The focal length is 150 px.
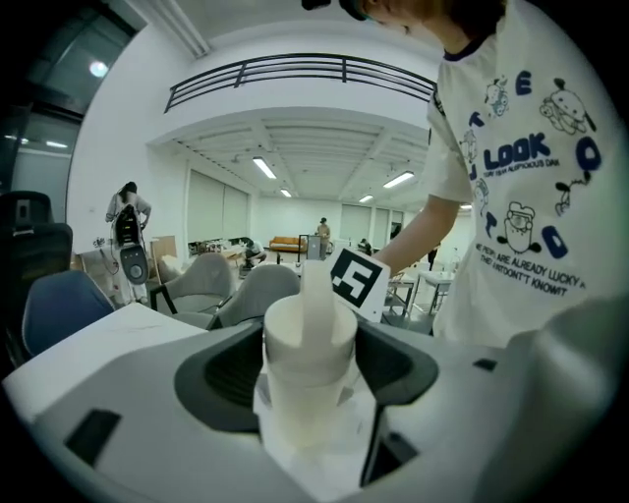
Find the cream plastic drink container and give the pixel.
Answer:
(309,339)

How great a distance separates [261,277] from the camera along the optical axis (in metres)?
0.737

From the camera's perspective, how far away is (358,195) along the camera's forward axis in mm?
5202

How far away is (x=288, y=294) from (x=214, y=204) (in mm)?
4255

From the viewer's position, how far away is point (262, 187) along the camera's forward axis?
521.1 cm

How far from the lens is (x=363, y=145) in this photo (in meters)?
2.301

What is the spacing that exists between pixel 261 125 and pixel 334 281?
2.656 m

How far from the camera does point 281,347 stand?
0.086 meters

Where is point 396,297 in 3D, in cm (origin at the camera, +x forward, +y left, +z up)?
(187.2, -118.8, -64.8)

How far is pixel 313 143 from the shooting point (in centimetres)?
242.2

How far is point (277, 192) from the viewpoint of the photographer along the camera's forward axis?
17.684ft

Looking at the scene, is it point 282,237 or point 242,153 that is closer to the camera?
point 242,153

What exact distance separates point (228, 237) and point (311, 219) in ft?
9.948

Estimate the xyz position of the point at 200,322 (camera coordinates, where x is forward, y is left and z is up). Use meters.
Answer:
(0.687, 0.651, -0.415)

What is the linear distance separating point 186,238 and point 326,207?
457.5cm

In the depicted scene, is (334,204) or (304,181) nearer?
(304,181)

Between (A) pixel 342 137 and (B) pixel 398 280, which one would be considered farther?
(A) pixel 342 137

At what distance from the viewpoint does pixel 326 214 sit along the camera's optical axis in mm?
5525
